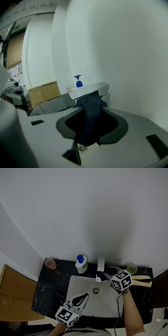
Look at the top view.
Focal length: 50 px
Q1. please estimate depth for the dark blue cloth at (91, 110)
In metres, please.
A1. Approx. 0.089 metres

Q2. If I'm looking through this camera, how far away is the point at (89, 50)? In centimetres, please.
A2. Approx. 22.7 centimetres

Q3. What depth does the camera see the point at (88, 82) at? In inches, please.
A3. Approx. 12.8 inches

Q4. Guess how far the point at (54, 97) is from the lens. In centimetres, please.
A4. Approx. 85.6 centimetres

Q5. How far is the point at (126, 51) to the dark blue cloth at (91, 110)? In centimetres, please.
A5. Approx. 17.0 centimetres

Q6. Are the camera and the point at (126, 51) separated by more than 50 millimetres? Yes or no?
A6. Yes

